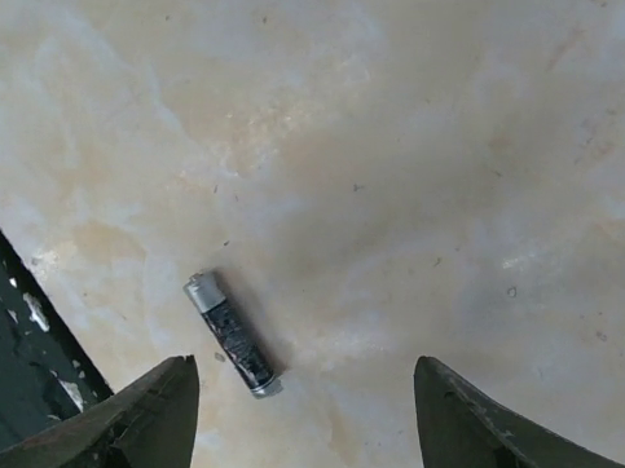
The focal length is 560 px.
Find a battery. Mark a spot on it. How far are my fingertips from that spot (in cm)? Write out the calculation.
Where the fingertips would meet: pixel (302, 370), depth ≈ 14.9 cm
Battery: pixel (234, 338), depth ≈ 17.4 cm
Forward = object depth − fingertip depth = 17.4 − 14.9 = 2.5 cm
Right of the fingertips ≈ -2.2 cm
Down from the fingertips ≈ -0.7 cm
Distance = √(forward² + right² + down²) = √(2.5² + (-2.2)² + (-0.7)²) = 3.4 cm
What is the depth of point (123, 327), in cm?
18.3
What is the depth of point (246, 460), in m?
0.195
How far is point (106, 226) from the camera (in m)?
0.171
